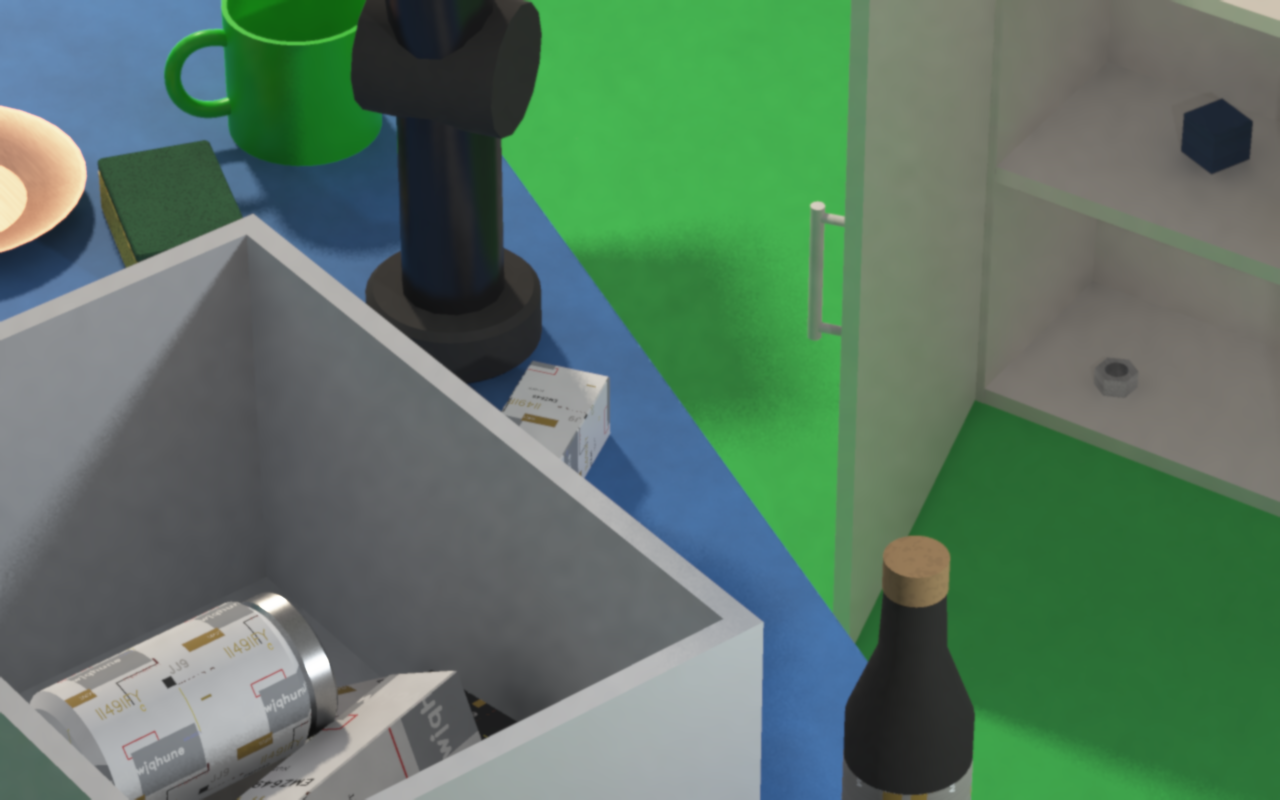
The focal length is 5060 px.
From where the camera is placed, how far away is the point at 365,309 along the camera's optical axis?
2437 mm

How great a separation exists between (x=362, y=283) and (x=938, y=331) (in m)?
1.33

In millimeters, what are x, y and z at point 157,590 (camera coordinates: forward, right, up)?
(2572, -245, -97)

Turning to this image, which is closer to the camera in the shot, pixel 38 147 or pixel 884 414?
pixel 38 147

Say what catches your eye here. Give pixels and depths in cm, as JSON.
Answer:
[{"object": "jar", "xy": [199, 701], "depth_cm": 225.7}, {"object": "mug", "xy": [283, 80], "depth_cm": 288.6}]

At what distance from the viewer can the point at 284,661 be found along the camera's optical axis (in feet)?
7.48

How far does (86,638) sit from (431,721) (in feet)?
1.02

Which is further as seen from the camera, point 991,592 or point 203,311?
point 991,592

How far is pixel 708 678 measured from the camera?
7.365ft

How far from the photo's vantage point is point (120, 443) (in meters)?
2.50

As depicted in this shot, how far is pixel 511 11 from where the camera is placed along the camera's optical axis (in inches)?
104.21

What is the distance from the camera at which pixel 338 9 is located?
2.95 metres

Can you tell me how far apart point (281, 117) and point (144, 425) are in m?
0.43

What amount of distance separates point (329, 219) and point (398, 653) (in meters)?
0.42

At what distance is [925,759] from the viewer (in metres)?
2.30

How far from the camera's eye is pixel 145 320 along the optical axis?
247.2cm

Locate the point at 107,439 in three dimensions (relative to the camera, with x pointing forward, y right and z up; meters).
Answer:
(2.496, -0.263, -0.019)

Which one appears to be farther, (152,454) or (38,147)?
(38,147)
